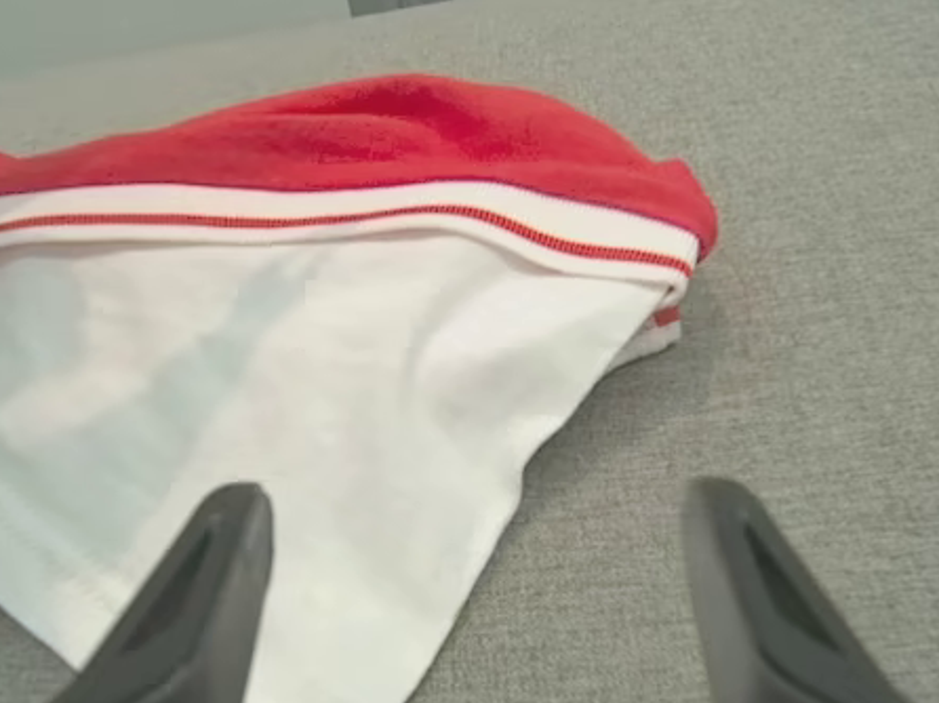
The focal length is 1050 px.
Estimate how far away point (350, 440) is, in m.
0.194
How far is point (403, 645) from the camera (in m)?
0.177
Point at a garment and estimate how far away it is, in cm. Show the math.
Position in the image: (314, 291)
Opposite edges: (43, 639), (441, 81)
Size in the image = √((441 - 43)² + (639 - 81)²) = 685 px
Physical size ≈ 13.9 cm
Distance = focal length · physical size / size in the image = 1050 · 13.9 / 685 = 21.3 cm
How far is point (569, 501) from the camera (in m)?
0.197
